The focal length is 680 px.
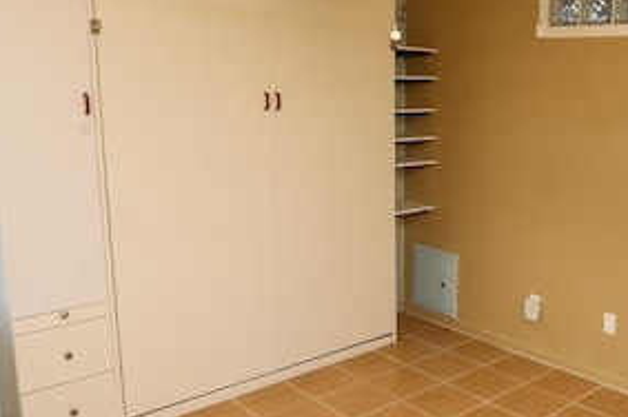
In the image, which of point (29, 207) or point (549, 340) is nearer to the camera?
point (29, 207)

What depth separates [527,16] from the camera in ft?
11.6

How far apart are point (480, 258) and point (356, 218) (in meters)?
0.85

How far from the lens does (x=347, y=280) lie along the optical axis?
151 inches

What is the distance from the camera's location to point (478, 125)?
3.93m

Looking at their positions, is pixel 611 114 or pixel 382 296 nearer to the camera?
pixel 611 114

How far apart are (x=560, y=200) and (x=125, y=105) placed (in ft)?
7.14

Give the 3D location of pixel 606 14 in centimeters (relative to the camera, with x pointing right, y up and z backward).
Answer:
(146, 97, -315)

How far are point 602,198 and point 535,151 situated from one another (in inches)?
19.3

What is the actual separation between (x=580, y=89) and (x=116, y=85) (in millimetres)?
2182

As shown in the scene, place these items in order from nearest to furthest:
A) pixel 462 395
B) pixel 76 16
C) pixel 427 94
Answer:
pixel 76 16 < pixel 462 395 < pixel 427 94

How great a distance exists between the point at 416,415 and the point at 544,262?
3.69 ft

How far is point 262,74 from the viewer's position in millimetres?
3354

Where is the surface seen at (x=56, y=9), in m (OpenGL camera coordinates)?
(-0.95, 0.76, -2.86)

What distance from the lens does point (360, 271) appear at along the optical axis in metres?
3.88

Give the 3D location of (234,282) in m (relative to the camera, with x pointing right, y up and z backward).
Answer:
(-0.36, -0.36, -3.46)

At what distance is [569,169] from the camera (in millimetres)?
3430

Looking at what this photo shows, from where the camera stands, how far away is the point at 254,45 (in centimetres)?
331

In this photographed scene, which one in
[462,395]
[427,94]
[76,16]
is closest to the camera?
[76,16]

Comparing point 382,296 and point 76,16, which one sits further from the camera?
point 382,296

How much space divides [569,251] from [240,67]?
1932mm

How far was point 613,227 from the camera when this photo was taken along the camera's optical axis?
3252 mm

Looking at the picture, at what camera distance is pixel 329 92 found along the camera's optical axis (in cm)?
358
